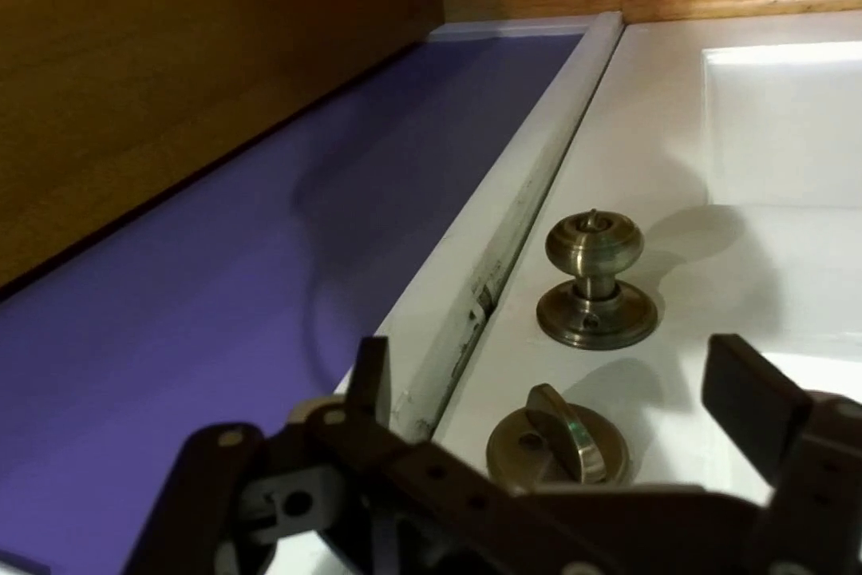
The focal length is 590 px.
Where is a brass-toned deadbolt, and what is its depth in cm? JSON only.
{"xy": [555, 444], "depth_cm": 25.7}
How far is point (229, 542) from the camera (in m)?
0.085
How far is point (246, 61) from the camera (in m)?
0.674
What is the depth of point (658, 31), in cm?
104.7
